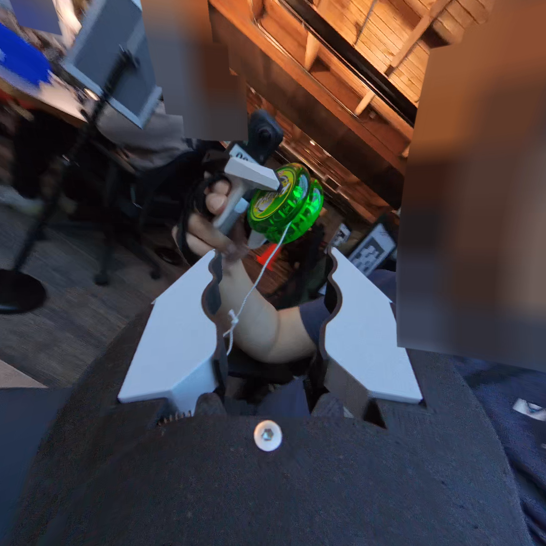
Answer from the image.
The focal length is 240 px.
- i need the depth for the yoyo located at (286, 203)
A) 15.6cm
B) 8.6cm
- A) 15.6cm
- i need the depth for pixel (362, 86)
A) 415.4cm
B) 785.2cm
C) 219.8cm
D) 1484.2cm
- A) 415.4cm
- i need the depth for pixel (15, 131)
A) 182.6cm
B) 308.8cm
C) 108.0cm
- C) 108.0cm
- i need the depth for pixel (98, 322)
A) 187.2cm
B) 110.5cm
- B) 110.5cm
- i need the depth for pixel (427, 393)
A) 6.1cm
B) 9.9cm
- A) 6.1cm
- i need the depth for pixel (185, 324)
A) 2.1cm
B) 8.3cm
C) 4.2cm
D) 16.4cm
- B) 8.3cm
